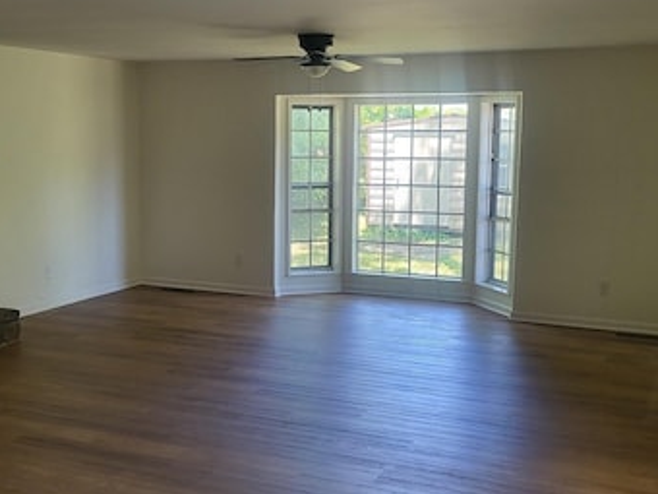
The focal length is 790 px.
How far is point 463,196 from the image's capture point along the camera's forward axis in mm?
7880

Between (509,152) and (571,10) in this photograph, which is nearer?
(571,10)

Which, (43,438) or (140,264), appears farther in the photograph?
(140,264)

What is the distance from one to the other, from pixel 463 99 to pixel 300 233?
7.20 feet

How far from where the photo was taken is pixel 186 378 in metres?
5.46

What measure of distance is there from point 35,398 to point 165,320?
2.24 meters

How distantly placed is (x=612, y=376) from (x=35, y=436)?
3839 millimetres

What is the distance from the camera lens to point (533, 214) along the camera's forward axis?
7161mm

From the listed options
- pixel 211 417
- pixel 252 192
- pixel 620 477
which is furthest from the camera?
pixel 252 192

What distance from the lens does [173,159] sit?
8532mm

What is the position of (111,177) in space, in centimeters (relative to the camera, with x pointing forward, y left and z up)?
(822, 231, 74)

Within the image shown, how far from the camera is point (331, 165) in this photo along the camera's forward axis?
8.46m

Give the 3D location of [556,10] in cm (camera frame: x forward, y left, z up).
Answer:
(464, -132, 138)

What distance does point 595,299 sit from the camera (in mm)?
7042

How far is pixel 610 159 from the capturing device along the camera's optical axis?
6860mm

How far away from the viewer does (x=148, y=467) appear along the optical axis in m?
3.97

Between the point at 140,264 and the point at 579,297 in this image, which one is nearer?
the point at 579,297

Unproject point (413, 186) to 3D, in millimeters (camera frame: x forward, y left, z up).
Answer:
(8151, -859, 620)

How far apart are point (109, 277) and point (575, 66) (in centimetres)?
508

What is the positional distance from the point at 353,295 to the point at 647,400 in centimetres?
371

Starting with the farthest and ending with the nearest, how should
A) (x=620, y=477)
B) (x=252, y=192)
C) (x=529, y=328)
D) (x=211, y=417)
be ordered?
(x=252, y=192) → (x=529, y=328) → (x=211, y=417) → (x=620, y=477)

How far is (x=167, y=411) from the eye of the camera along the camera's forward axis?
4791 millimetres

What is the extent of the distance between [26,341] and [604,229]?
16.3ft
